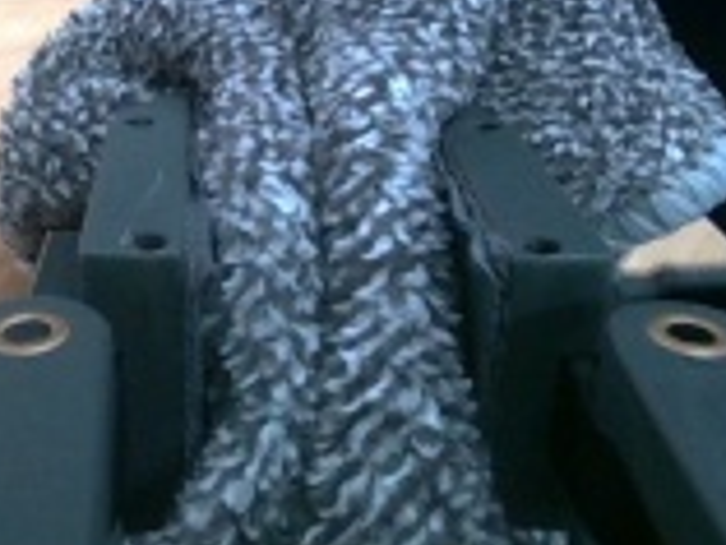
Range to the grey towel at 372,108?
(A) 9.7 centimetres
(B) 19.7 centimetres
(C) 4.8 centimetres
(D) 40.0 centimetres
(A) 9.7 centimetres

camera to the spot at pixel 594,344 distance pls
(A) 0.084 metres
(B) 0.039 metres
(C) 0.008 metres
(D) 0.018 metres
(A) 0.084 metres

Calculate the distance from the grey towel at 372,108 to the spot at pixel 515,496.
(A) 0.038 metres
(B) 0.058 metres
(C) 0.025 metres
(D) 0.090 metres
(A) 0.038 metres

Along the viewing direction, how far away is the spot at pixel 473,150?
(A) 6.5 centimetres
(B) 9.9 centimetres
(B) 9.9 centimetres

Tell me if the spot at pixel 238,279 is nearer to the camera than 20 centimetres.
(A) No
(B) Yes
(B) Yes

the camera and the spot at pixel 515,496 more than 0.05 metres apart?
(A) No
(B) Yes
(B) Yes

